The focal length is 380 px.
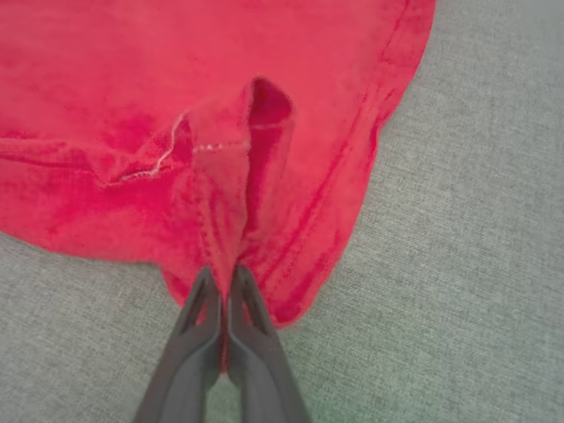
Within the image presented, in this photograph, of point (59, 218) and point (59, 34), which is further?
point (59, 34)

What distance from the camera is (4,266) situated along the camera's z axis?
13.3 centimetres

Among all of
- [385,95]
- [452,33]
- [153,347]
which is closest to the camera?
[153,347]

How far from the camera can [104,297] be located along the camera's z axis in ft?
0.430

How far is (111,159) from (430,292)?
0.420ft

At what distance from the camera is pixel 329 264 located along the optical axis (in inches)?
5.44

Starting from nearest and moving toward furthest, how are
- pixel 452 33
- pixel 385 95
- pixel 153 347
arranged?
pixel 153 347
pixel 385 95
pixel 452 33

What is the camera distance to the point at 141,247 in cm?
13.0

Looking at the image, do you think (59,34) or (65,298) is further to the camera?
(59,34)

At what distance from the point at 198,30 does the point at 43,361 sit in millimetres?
158

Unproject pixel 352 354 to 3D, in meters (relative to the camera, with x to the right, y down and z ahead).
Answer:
(0.023, 0.048, 0.132)

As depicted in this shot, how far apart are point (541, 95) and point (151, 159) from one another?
193 millimetres

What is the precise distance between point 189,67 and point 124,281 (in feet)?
0.325

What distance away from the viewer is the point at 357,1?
196 millimetres

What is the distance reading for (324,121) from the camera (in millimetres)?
162

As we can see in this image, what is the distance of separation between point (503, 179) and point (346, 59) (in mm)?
84

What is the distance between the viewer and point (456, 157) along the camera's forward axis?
177 mm

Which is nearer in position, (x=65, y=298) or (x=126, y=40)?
(x=65, y=298)

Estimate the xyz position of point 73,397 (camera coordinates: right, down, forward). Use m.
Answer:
(-0.070, 0.063, 0.117)

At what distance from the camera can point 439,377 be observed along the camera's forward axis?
132 millimetres

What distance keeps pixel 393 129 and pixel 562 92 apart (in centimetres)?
9.9

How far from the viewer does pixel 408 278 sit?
0.482 ft

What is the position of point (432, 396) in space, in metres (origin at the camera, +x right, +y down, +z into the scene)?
(0.047, 0.059, 0.129)
